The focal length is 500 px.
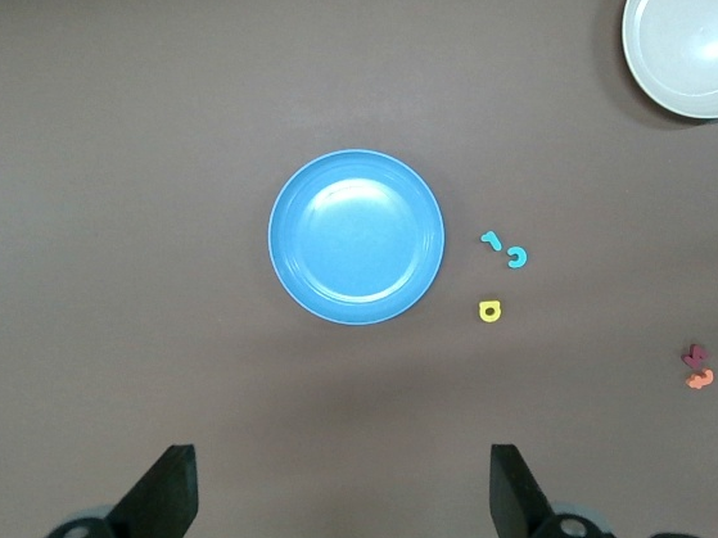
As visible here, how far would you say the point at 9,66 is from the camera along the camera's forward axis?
571 millimetres

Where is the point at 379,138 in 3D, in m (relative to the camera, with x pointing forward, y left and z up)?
(0.566, -0.024, 0.149)

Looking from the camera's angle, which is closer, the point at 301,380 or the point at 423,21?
the point at 423,21

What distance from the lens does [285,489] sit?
2.054 ft

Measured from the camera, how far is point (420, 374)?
23.63 inches

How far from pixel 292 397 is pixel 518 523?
20.24 inches

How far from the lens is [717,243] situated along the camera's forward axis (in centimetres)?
56.7

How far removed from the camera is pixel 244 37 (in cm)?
55.7

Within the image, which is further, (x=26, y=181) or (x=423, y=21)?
(x=26, y=181)

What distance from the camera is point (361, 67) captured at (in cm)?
55.6

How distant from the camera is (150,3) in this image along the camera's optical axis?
1.825 ft

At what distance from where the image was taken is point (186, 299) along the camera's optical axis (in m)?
0.599

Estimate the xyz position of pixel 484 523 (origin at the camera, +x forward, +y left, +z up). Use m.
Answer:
(0.623, -0.160, -0.322)

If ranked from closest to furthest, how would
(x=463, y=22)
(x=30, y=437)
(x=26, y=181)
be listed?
(x=463, y=22) → (x=26, y=181) → (x=30, y=437)

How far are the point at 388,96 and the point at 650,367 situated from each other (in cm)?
45.0

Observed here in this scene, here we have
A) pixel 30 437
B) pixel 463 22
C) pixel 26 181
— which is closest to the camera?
pixel 463 22

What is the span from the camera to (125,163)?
0.581 m

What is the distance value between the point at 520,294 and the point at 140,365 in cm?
46.6

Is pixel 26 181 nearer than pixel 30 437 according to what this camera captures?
Yes

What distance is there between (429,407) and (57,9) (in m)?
0.625

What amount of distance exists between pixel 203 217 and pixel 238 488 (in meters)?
0.340

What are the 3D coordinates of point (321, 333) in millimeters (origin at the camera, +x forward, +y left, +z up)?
(598, 44, -77)

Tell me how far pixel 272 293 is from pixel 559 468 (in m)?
0.415
